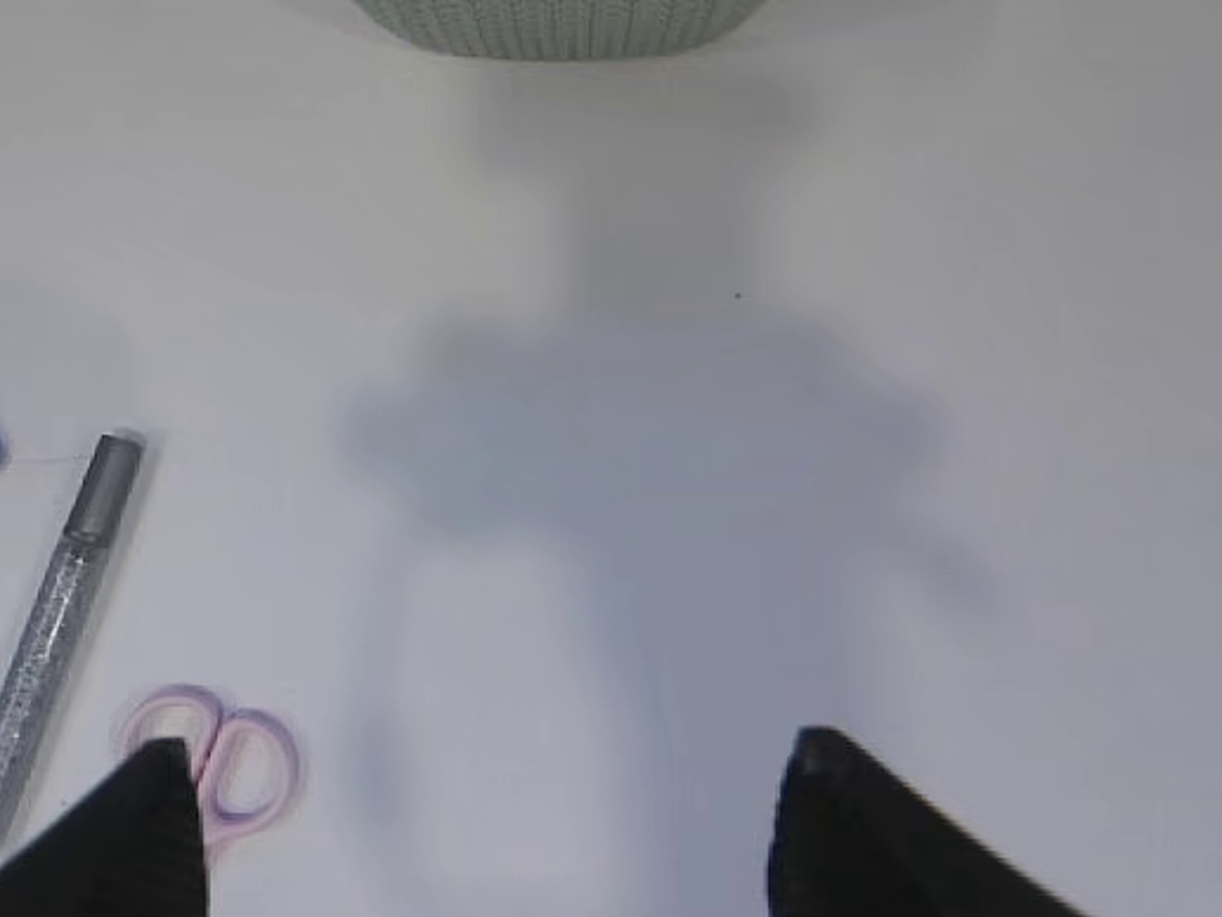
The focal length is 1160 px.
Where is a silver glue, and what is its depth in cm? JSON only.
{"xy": [50, 639], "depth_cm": 34.4}
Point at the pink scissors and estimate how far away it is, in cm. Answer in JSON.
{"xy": [228, 762], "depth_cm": 34.5}
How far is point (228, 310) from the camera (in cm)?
36.0
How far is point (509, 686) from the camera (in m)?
0.342
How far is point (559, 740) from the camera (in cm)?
33.9
